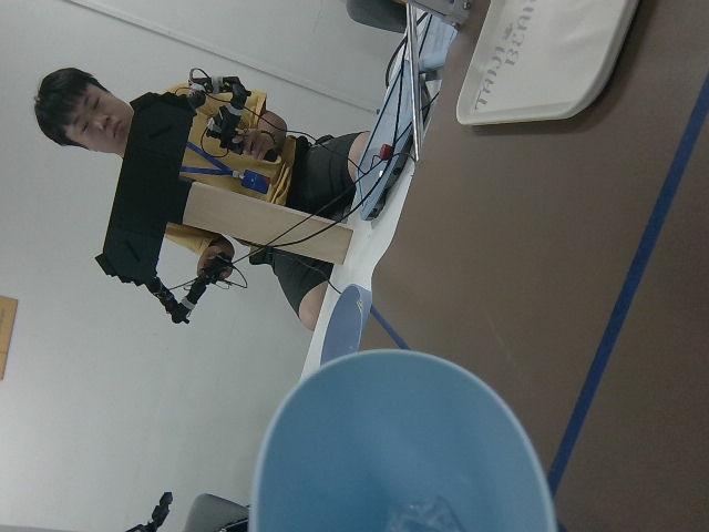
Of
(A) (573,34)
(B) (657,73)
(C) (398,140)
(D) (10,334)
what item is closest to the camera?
(B) (657,73)

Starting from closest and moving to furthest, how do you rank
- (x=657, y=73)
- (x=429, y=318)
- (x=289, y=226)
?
1. (x=657, y=73)
2. (x=429, y=318)
3. (x=289, y=226)

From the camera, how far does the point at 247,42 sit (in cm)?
231.0

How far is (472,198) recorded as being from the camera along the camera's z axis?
0.483m

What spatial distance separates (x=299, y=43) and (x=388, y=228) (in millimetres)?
1689

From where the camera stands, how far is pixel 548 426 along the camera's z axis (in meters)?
0.316

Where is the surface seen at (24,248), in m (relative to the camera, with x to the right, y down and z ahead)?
(-1.438, -0.088, 2.238)

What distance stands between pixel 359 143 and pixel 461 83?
30.37 inches

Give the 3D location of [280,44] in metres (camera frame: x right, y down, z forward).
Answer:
(-0.338, -1.020, 2.346)

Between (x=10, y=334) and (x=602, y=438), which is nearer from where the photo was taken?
(x=602, y=438)

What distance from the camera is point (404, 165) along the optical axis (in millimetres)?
992

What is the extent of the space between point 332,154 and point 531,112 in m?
1.068

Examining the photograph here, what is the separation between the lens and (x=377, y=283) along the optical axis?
26.27 inches

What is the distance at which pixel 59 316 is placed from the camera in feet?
7.615

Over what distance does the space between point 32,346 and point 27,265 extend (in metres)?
0.371

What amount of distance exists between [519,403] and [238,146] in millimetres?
1136

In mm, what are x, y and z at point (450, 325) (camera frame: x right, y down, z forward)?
(86, 51, 466)

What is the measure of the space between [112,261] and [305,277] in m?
0.517

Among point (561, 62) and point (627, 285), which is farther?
point (561, 62)

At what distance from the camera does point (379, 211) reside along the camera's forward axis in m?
1.079

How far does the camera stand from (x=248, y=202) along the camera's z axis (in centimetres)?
119.9

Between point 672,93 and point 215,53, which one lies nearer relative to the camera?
point 672,93

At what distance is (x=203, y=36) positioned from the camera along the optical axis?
226.2 centimetres
